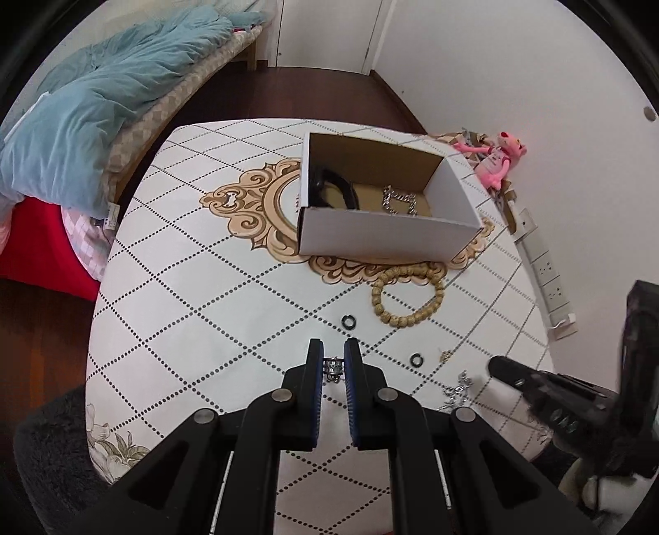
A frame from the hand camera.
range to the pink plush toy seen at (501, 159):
25.5 inches.
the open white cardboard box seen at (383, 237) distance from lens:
8.9 inches.
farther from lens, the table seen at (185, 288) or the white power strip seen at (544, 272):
The white power strip.
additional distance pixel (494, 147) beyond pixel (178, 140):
14.4 inches.
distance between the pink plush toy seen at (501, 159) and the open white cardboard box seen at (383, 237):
30.4 inches.
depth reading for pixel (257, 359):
7.8 inches.
